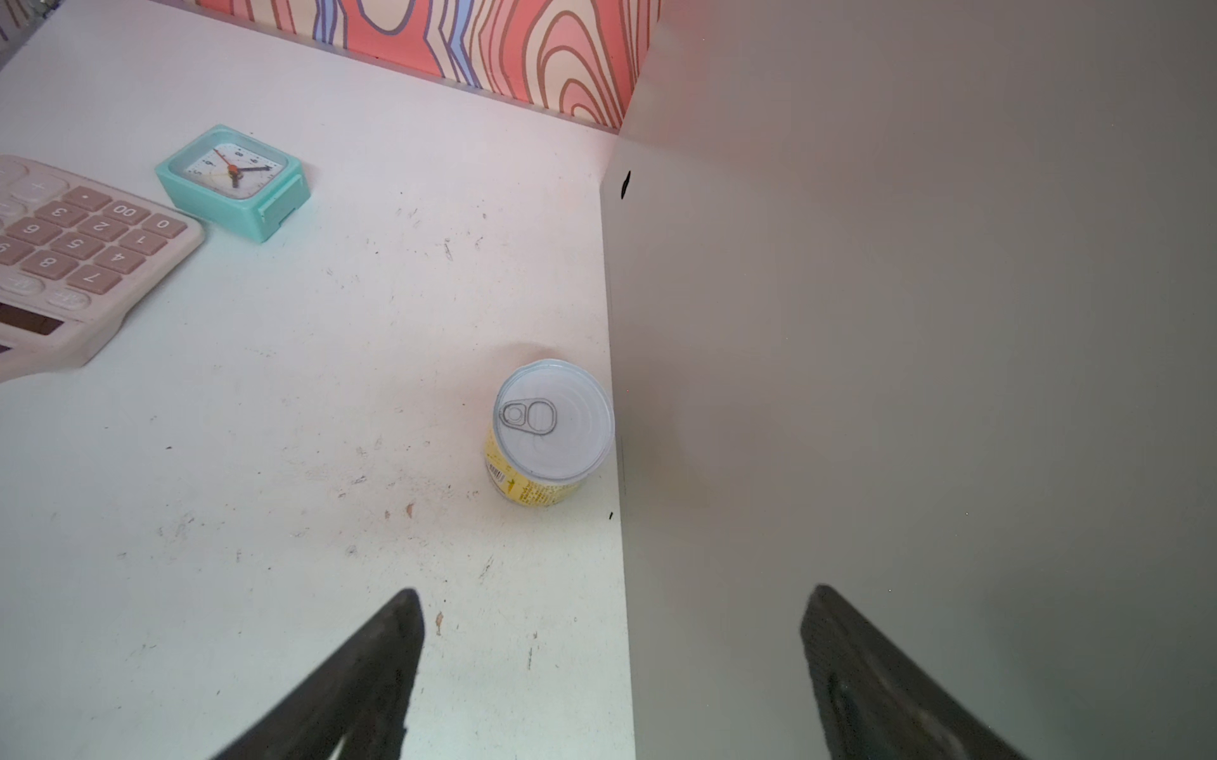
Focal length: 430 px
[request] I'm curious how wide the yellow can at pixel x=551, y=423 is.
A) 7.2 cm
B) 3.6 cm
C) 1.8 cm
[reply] A
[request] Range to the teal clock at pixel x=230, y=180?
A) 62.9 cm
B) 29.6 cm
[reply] B
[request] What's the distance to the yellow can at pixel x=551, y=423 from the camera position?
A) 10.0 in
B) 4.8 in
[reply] A
